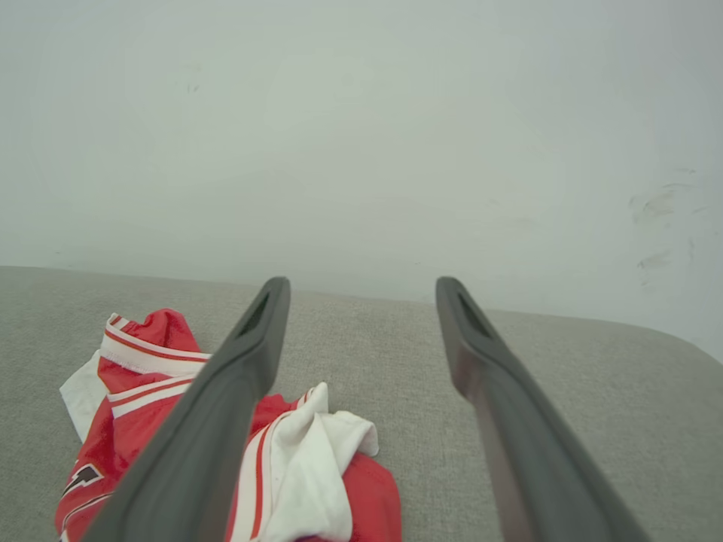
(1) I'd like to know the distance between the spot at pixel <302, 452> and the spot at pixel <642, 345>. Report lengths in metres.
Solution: 0.402 metres
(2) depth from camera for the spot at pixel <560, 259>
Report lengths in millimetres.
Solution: 597 millimetres
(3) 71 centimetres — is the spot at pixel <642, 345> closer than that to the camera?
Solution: yep
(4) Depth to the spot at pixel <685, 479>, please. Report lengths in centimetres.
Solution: 24.4 centimetres
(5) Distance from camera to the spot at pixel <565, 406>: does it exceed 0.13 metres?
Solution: yep
